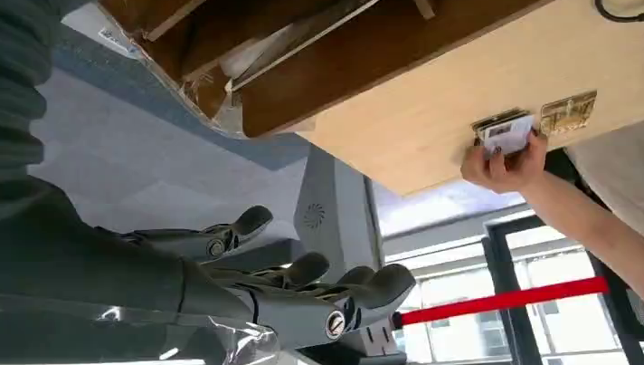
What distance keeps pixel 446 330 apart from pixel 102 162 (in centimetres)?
324.1

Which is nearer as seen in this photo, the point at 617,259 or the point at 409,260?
the point at 617,259

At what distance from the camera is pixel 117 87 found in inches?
58.44

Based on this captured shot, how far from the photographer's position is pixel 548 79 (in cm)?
40.3

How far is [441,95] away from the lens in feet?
1.347

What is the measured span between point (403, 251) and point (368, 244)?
7.861ft

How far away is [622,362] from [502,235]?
3.933 ft

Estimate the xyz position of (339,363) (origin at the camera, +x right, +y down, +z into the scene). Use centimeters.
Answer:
(4.9, 51.6, 112.1)

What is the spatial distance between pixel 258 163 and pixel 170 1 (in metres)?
2.033

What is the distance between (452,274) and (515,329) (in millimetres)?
870

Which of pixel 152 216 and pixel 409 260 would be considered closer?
pixel 152 216

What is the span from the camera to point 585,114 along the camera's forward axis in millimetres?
472

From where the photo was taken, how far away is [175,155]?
6.542 feet

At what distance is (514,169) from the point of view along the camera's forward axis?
526 mm

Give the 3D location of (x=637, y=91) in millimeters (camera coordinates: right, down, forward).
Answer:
(347, -100, 439)

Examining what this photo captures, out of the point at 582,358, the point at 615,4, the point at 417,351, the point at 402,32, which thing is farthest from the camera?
the point at 417,351

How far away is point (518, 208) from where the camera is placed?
3.293 meters

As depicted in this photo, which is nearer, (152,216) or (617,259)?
(617,259)

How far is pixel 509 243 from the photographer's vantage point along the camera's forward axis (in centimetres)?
359.4

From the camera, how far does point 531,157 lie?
50.8 cm

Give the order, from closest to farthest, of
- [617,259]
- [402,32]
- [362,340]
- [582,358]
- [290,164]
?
[402,32], [617,259], [362,340], [290,164], [582,358]

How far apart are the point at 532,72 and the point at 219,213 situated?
2617 mm

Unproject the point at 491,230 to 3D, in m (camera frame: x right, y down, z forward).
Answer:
(1.525, 0.432, 3.580)
